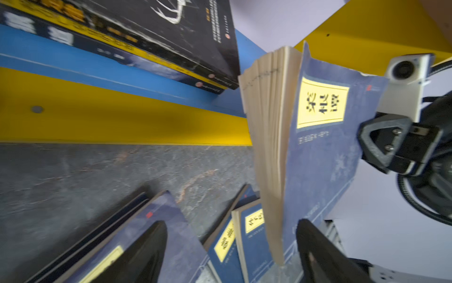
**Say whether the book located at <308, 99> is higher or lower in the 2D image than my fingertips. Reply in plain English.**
The book located at <308, 99> is higher in the 2D image.

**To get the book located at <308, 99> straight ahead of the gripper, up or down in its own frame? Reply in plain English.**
It's up.

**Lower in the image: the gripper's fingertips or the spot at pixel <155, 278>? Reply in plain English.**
The spot at pixel <155, 278> is lower in the image.

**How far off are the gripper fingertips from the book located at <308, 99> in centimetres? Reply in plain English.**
Estimated at 9.8 centimetres.

